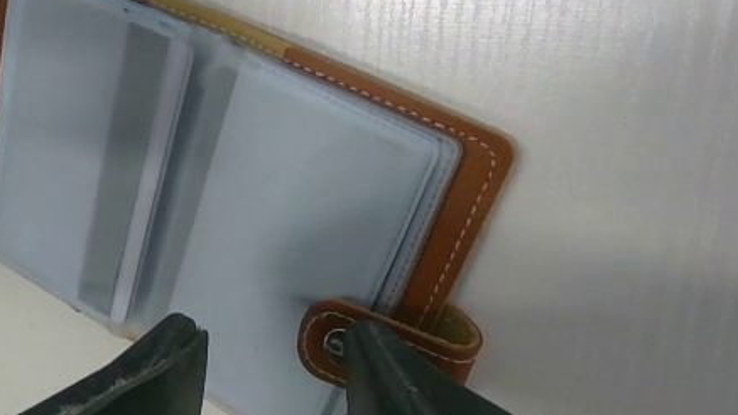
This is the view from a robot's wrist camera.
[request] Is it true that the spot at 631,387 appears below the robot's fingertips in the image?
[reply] yes
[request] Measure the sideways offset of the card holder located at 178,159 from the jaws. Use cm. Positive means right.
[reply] -2.7
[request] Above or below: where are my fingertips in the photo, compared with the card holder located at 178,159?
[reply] below
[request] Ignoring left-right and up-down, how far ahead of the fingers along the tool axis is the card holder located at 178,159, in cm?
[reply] 4.7
